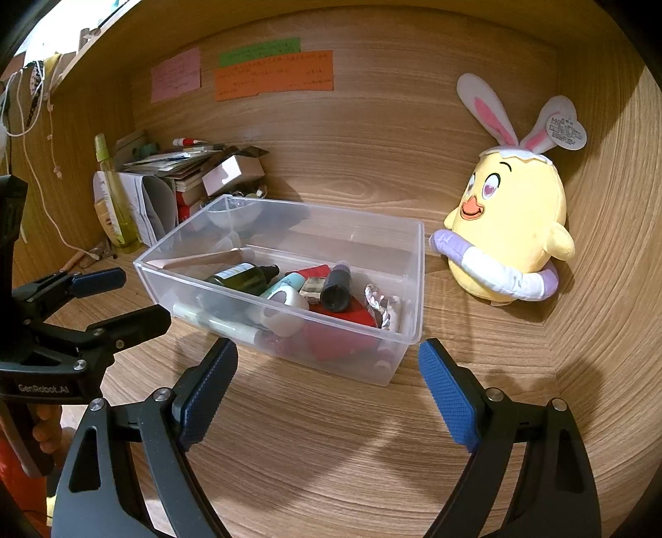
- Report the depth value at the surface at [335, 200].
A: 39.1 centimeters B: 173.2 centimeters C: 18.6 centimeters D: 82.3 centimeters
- A
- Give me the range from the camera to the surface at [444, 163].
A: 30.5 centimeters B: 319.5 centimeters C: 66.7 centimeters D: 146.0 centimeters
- A
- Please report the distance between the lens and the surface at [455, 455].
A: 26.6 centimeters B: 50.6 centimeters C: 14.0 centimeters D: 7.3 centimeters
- C
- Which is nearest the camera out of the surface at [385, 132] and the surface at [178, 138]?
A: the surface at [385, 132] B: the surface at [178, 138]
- A
